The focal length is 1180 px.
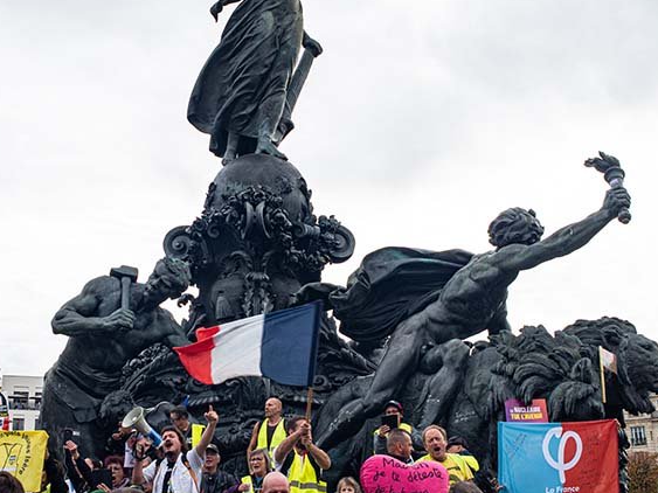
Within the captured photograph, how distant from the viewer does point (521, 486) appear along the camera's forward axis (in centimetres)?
993

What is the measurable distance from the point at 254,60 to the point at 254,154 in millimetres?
1618

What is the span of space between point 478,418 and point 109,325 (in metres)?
4.50

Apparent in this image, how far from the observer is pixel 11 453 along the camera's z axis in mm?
10220

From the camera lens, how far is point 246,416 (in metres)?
13.9

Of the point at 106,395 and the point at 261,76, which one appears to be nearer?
the point at 106,395

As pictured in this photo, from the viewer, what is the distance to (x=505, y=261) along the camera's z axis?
13009 millimetres

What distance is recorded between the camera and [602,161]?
41.4 feet

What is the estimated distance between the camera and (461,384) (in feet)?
40.9

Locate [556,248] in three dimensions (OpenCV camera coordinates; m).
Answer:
(2.43, 0.02, 12.71)

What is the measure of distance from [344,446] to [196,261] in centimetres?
343

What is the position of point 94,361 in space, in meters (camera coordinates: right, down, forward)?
(-2.88, 1.41, 14.32)

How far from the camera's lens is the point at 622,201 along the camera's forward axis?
12552 mm

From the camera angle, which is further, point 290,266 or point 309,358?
point 290,266

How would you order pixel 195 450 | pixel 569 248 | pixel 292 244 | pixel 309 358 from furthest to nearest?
pixel 292 244 > pixel 569 248 > pixel 309 358 > pixel 195 450

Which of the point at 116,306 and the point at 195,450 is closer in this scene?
the point at 195,450

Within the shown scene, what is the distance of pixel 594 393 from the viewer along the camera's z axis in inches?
445

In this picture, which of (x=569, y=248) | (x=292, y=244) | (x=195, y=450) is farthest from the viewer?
(x=292, y=244)

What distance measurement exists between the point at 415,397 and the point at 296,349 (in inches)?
93.5

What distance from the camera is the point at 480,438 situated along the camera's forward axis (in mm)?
12094

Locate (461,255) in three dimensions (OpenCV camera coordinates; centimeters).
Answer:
(161, 11, 1449)

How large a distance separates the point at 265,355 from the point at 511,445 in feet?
8.25

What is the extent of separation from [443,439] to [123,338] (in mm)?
6525
